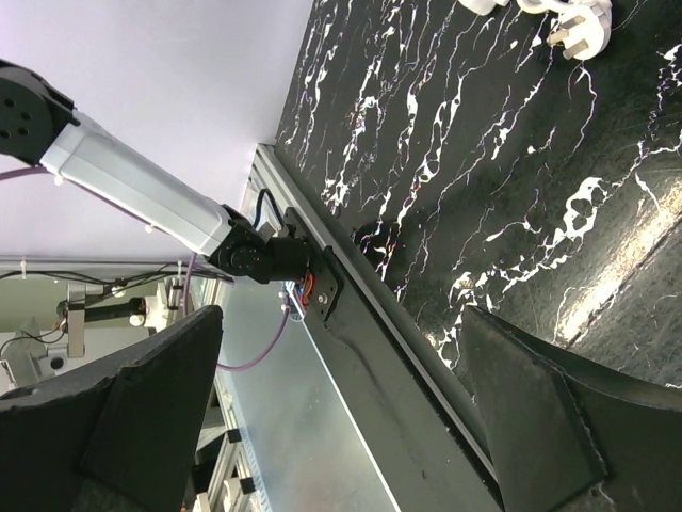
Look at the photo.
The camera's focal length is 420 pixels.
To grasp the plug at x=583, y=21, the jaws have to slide right.
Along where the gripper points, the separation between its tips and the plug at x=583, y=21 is 209 millimetres.
